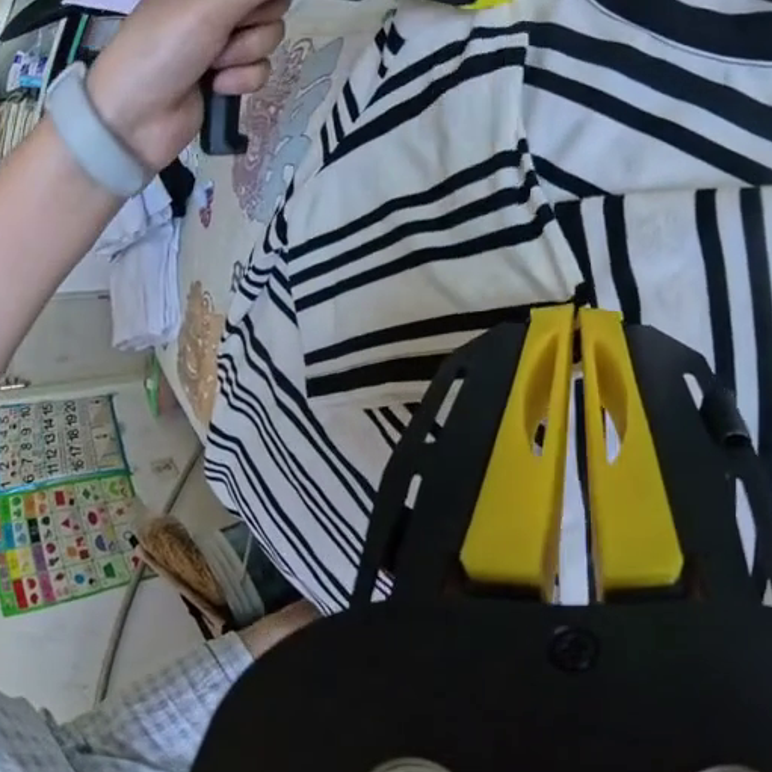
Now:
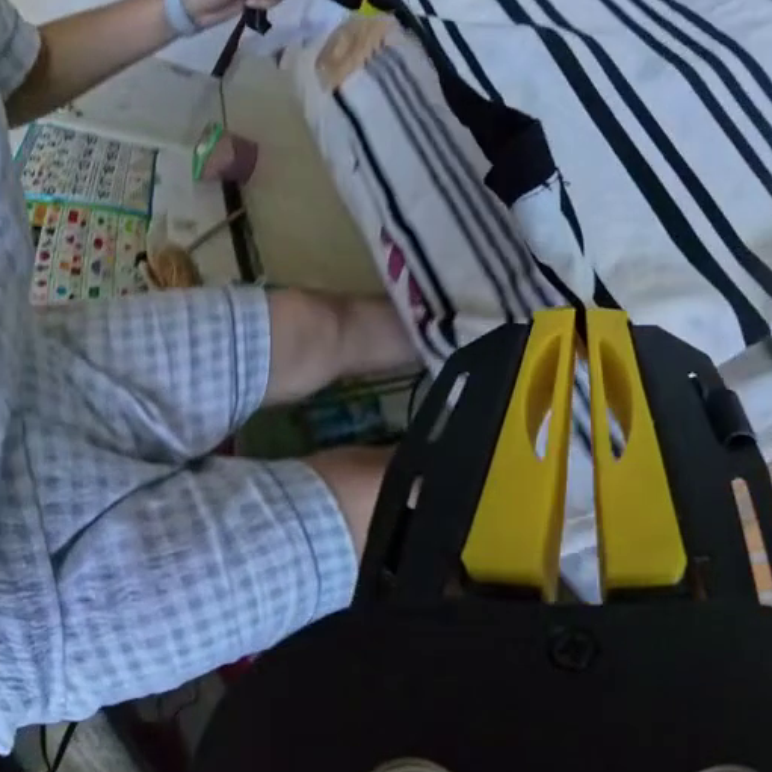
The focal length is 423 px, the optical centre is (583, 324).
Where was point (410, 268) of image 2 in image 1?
hidden
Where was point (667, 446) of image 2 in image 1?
on the gripper
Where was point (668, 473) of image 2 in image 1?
on the gripper
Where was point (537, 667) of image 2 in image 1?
on the gripper
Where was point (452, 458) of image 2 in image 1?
on the gripper
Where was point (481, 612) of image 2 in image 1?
on the gripper
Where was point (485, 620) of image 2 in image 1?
on the gripper
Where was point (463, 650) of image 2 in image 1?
on the gripper
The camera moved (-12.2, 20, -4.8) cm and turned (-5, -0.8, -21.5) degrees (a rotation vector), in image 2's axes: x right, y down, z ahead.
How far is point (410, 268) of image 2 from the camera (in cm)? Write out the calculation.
In image 1: hidden, so can't triangulate
Depth ≈ 33.6 cm
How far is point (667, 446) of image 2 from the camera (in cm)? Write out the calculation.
In image 1: it moves with the camera, so can't triangulate
Depth ≈ 7.7 cm
